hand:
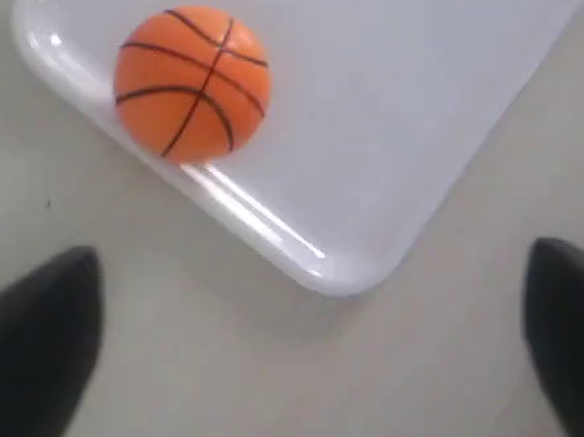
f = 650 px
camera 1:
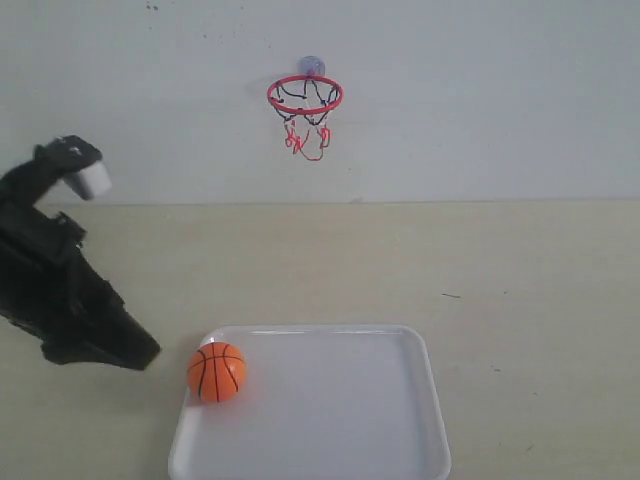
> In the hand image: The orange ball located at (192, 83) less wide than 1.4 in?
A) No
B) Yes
A) No
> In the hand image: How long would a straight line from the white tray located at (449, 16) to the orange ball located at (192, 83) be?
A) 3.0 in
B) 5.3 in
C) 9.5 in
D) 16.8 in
B) 5.3 in
